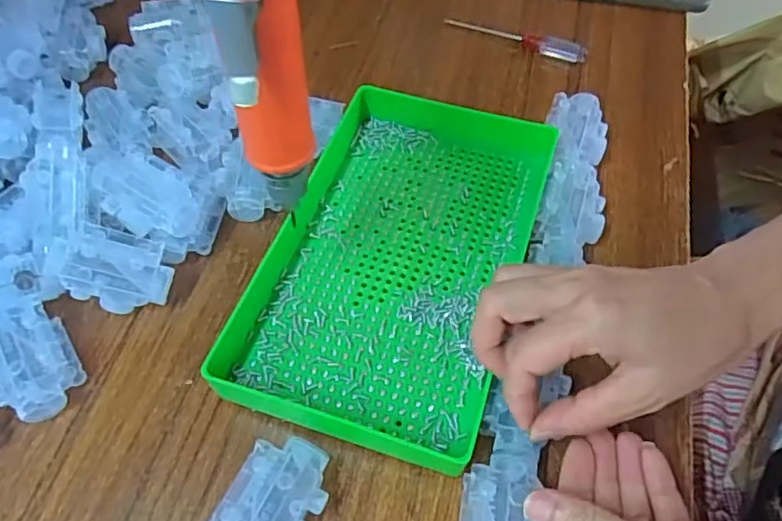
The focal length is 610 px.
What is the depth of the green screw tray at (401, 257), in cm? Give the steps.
Opposite edges: (422, 98), (329, 436)
Physical size across the view ≈ 22.4 cm
Apparent size = √((422 − 329)² + (436 − 98)²) = 351 px
Distance from the camera = focal length × physical size / apparent size = 610 × 22.4 / 351 = 38.9 cm
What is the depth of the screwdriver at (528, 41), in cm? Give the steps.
Opposite edges: (444, 20), (586, 56)
Physical size across the view ≈ 12.9 cm
Apparent size = √((586 − 444)² + (56 − 20)²) = 146 px
Distance from the camera = focal length × physical size / apparent size = 610 × 12.9 / 146 = 53.9 cm
